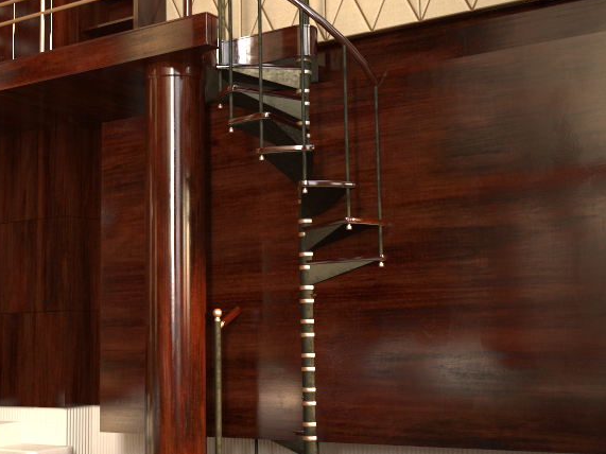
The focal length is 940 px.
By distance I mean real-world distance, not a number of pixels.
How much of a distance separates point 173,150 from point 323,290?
104 cm

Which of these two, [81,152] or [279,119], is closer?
[279,119]

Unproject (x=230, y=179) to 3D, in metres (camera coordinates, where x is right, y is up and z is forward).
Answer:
(-0.38, 0.25, 5.02)

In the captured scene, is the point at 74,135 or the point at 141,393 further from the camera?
the point at 74,135

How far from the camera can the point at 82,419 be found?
6114 millimetres

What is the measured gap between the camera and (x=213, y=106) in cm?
513

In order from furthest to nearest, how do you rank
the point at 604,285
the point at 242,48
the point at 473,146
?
the point at 242,48 > the point at 473,146 > the point at 604,285

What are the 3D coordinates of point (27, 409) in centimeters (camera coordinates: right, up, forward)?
(-179, -119, 618)

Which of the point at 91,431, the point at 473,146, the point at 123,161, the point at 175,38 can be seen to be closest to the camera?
the point at 473,146

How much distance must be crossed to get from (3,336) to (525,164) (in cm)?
382

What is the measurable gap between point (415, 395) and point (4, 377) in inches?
125

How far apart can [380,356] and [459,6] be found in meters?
1.93

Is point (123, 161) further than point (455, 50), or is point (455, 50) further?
point (123, 161)

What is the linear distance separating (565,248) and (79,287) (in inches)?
132

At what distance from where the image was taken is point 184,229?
4.75 metres

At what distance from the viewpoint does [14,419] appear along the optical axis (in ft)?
20.5

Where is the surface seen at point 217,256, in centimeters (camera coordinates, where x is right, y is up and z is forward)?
(-46, -15, 503)

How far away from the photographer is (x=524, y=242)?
4115mm

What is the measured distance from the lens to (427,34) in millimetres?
5198

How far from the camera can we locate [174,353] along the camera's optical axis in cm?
467

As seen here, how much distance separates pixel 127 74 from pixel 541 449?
2845mm

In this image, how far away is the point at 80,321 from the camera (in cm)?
614

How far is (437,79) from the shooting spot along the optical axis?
441 cm
